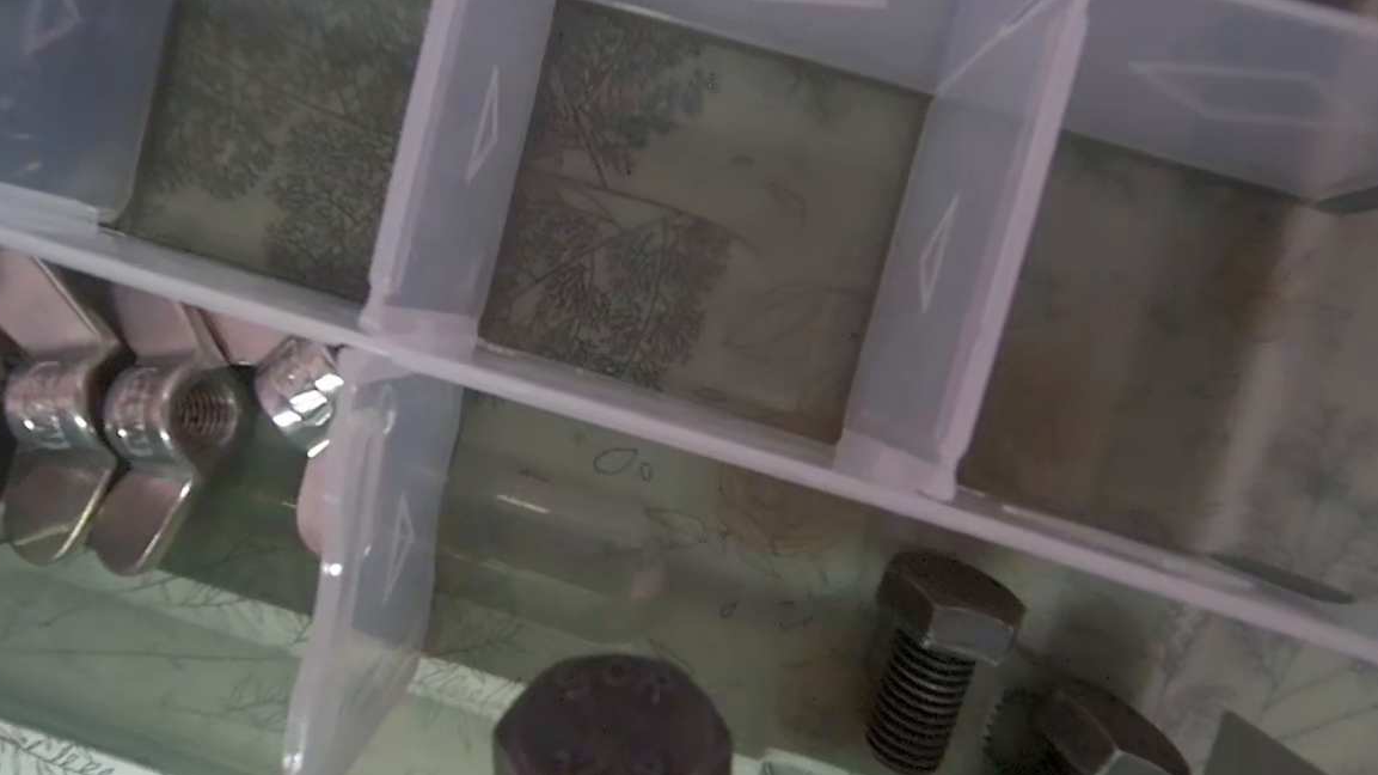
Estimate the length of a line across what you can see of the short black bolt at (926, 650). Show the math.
Actual size ≈ 3.6 cm
Edge pixels: (875, 755), (969, 565)
Size in the image = sqrt((969 - 875)^2 + (755 - 565)^2) = 212 px
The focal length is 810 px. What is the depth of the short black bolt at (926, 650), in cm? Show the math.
Distance from the camera = focal length * actual size / size in the image = 810 * 3.6 / 212 = 13.8 cm
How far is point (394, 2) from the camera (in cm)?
15.5
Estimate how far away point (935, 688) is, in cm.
13.7
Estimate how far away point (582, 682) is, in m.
0.086
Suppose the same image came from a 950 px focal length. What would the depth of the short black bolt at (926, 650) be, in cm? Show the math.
Distance from the camera = focal length * actual size / size in the image = 950 * 3.6 / 212 = 16.1 cm
